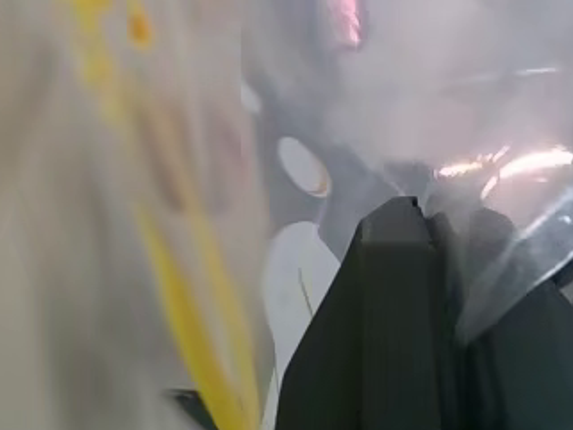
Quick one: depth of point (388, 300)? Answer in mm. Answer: I'd say 71mm.
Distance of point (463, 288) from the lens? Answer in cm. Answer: It's 7.3cm away.
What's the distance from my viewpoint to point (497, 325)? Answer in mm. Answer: The depth is 66mm.
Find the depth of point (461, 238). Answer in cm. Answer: I'd say 7.5cm.
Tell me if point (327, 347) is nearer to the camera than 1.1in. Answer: No.
